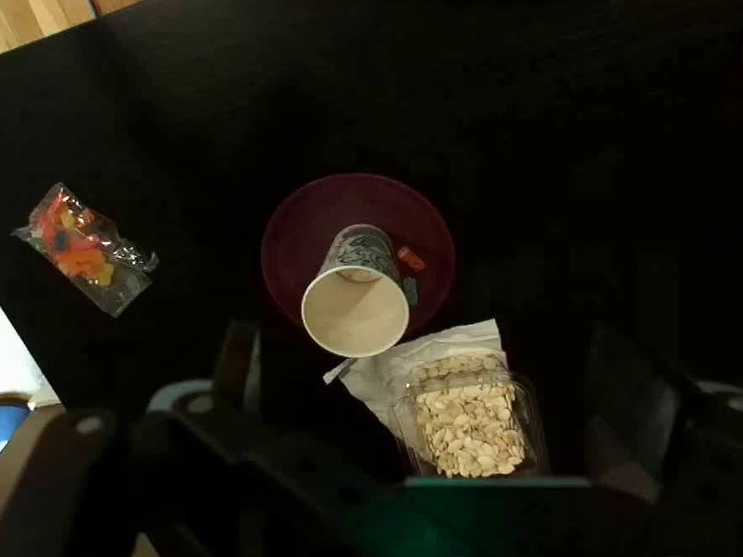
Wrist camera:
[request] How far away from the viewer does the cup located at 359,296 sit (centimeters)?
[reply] 59.1 centimeters
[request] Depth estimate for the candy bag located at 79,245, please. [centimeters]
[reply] 62.6 centimeters
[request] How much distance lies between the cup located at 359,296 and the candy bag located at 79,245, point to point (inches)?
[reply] 11.4 inches
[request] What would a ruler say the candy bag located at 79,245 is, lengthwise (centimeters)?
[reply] 13.4 centimeters
